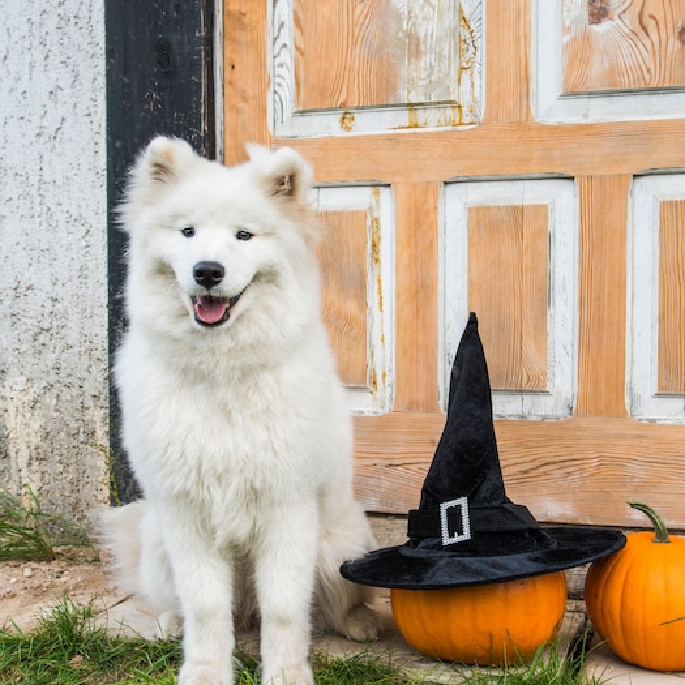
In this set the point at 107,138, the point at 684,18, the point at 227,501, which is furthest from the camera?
the point at 107,138

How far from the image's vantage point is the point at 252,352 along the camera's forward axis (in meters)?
2.29

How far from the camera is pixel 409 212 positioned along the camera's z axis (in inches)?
126

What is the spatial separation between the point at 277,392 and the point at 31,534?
1735mm

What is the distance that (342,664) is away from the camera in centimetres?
235

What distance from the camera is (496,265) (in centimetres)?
312

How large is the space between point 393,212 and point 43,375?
171 centimetres

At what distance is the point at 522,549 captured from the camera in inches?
88.4

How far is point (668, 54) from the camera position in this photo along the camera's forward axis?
2914mm

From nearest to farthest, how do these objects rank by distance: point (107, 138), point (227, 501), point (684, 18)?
point (227, 501)
point (684, 18)
point (107, 138)

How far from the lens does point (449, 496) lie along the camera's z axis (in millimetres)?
2330

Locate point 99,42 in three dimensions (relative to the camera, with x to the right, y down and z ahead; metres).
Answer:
(-1.03, -1.27, 3.47)

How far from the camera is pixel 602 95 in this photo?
2.99 metres

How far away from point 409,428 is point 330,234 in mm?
849

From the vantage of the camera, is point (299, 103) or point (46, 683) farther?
point (299, 103)

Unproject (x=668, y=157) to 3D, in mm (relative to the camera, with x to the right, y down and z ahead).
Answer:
(1189, -675, 2907)

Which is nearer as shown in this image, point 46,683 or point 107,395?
point 46,683

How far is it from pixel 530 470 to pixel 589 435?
0.85 feet

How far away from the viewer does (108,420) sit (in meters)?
3.52

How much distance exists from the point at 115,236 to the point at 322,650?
1944 mm

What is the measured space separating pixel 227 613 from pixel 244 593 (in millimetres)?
280

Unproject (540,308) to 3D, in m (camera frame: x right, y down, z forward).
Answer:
(0.76, -0.13, 3.07)
